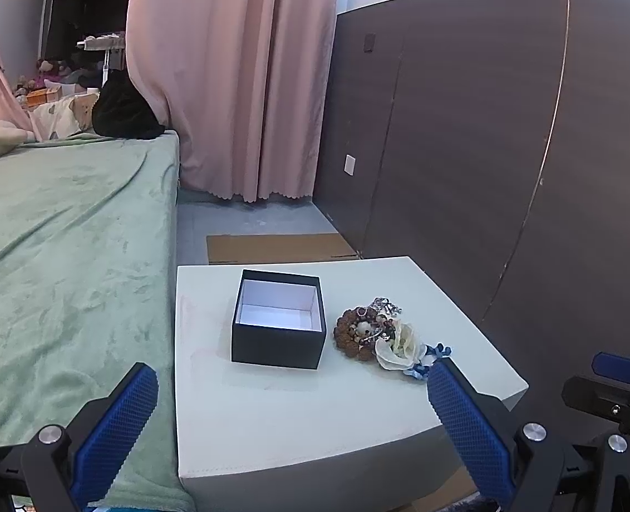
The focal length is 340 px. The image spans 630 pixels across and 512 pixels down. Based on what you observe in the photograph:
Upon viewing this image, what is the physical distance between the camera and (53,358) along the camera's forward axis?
1.029 ft

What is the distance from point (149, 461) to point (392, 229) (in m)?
1.237

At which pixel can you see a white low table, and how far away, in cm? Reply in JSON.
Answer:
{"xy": [321, 417], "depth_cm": 33.3}

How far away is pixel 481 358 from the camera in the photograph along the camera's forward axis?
1.442ft

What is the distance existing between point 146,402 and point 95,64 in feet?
8.415

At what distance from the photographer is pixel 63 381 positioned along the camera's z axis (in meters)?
0.292

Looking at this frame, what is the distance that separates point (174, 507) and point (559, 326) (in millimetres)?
833

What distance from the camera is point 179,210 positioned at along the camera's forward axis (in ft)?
5.998

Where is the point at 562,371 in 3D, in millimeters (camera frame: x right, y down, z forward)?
(602, 270, 629)

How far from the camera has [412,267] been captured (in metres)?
0.652

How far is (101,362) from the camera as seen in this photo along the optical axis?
33.5cm

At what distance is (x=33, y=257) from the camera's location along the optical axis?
479 mm

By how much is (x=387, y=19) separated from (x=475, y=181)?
88.4 centimetres

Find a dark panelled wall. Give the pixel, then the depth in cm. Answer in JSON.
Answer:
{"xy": [544, 161], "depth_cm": 67.8}

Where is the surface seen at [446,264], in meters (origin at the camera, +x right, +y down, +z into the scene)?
(0.430, 0.027, 1.059)

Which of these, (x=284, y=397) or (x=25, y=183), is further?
(x=25, y=183)

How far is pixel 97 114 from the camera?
1.333 metres

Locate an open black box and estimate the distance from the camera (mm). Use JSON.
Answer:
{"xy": [278, 318], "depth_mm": 469}

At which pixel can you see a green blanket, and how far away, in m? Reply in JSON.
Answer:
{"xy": [15, 272], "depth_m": 0.428}

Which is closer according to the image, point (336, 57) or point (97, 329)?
point (97, 329)

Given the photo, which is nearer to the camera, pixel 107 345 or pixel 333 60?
pixel 107 345
